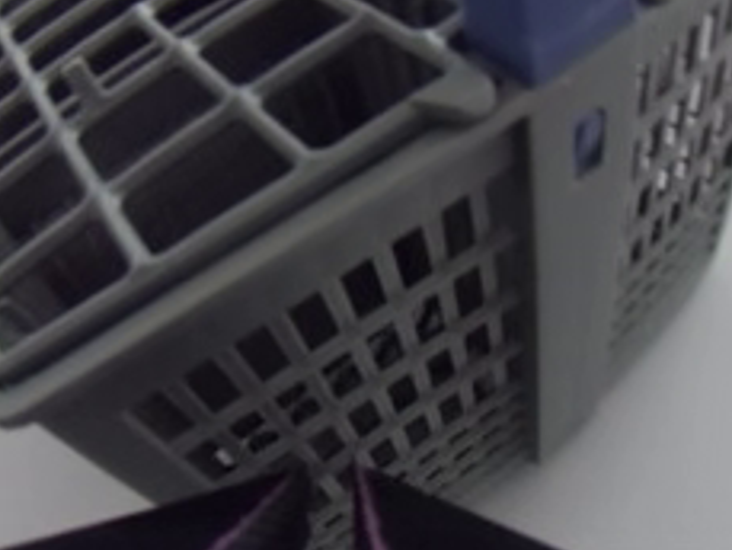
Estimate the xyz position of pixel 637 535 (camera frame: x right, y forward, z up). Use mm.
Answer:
(64, 154, -61)

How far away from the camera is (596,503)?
16.1 cm

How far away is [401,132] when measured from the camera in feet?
0.29

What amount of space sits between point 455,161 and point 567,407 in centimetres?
8.5

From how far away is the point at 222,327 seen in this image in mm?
89

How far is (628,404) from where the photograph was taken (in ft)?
0.57

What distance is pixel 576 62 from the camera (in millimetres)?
89

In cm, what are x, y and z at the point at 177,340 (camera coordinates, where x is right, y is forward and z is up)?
(-2.3, 8.6, -0.8)

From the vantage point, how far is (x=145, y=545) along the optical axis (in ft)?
0.22

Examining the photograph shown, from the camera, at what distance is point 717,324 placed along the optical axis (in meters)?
0.18

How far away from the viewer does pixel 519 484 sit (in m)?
0.17

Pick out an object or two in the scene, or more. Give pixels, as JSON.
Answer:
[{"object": "basket", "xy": [298, 187]}]

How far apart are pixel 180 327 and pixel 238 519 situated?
0.02 m

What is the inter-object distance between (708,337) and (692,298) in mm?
13
